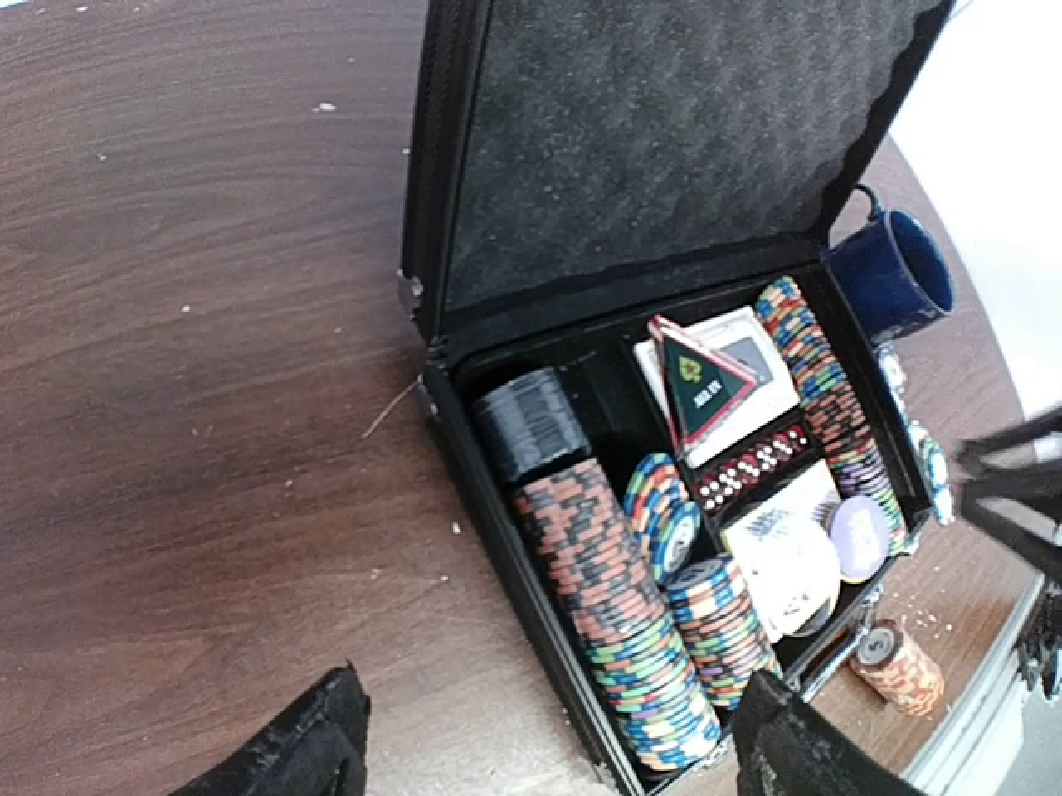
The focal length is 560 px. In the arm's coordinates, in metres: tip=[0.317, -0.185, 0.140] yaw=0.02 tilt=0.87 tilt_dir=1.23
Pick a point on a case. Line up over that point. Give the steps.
Case: pixel (624, 161)
Where the gripper would land: (421, 656)
Offset right in the picture: about 0.046 m
Offset up in the picture: about 0.184 m
Picture right, in the arm's axes = (cos(yaw), sin(yaw)) = (cos(0.02), sin(0.02)) = (1.000, 0.020)
Picture up, in the arm's axes = (-sin(yaw), cos(yaw)) = (-0.020, 1.000)
Move = offset right * picture right + offset up * picture up = 0.046 * (1.000, 0.020) + 0.184 * (-0.020, 1.000) = (0.042, 0.185) m
Target = tip + move = (0.317, -0.185) + (0.042, 0.185) = (0.359, 0.000) m
Length of the move = sqrt(0.042^2 + 0.185^2) = 0.190 m
Lined up already (within 0.02 m)? 0.190 >= 0.02, so no
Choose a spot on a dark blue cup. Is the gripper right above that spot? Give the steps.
Dark blue cup: pixel (890, 269)
Where the gripper would land: (421, 656)
Offset right in the picture: about 0.265 m
Offset up in the picture: about 0.221 m
Picture right, in the arm's axes = (cos(yaw), sin(yaw)) = (cos(0.02), sin(0.02)) = (1.000, 0.020)
Picture up, in the arm's axes = (-sin(yaw), cos(yaw)) = (-0.020, 1.000)
Move = offset right * picture right + offset up * picture up = 0.265 * (1.000, 0.020) + 0.221 * (-0.020, 1.000) = (0.261, 0.226) m
Target = tip + move = (0.317, -0.185) + (0.261, 0.226) = (0.578, 0.041) m
Length of the move = sqrt(0.261^2 + 0.226^2) = 0.345 m
Lined up (within 0.02 m)? 0.345 >= 0.02, so no
